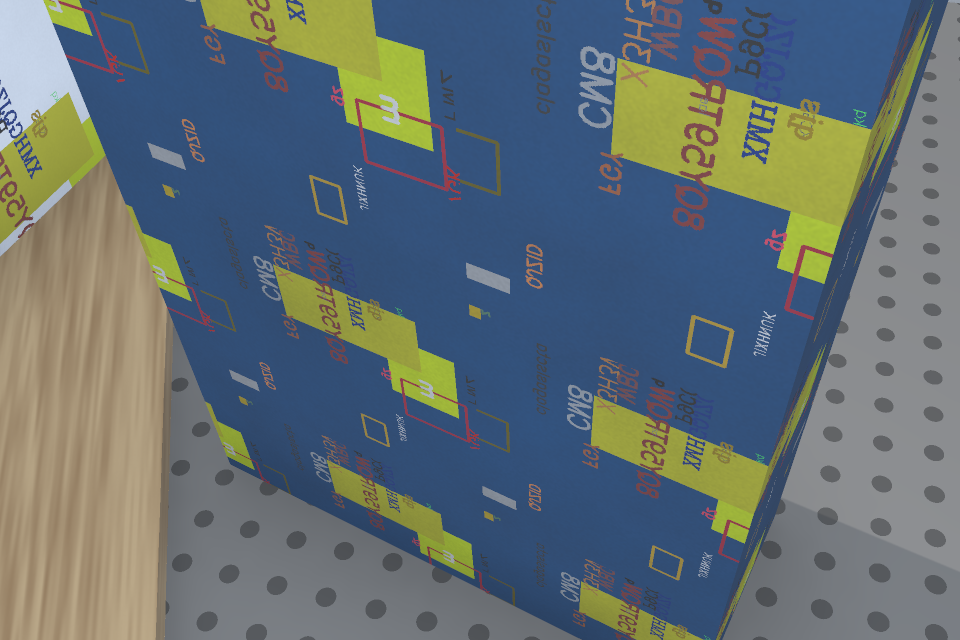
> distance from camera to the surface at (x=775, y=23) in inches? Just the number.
4.9
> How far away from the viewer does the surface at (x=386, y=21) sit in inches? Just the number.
6.1
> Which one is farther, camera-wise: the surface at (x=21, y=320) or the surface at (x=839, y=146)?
surface at (x=21, y=320)
